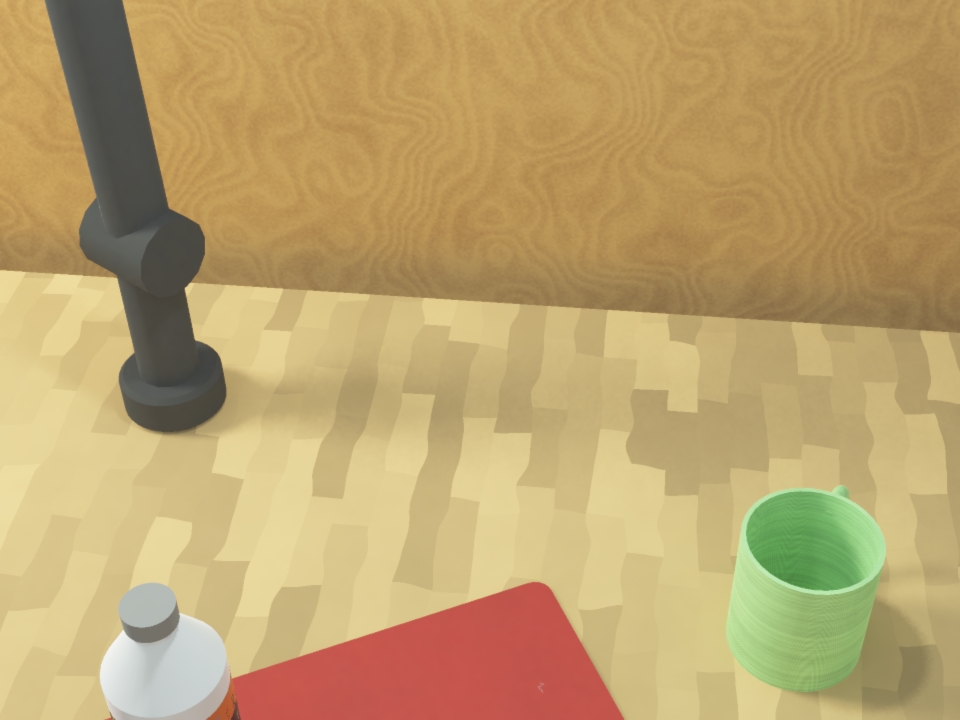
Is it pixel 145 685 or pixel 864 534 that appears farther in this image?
pixel 864 534

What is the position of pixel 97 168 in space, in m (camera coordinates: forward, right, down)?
(0.941, -0.257, -0.129)

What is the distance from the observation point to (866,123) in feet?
3.57

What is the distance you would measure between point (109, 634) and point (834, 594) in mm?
472

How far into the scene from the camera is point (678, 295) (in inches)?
48.03

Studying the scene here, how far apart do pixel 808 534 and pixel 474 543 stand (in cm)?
23.2

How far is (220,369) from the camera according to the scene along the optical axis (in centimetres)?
108.8

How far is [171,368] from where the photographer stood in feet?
3.47

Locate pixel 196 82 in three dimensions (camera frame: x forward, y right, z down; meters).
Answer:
(1.140, -0.231, -0.226)

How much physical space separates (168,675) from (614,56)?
1.931 feet

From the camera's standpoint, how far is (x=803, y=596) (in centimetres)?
83.2

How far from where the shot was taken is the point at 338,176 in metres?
1.18

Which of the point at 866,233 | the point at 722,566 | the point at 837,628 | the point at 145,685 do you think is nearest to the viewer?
the point at 145,685

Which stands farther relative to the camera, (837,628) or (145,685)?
(837,628)

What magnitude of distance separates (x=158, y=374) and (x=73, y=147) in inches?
10.20

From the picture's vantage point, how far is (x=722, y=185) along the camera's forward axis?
3.743ft

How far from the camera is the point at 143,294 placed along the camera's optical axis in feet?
3.31

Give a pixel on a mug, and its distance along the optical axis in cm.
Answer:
(811,557), 92.9 cm
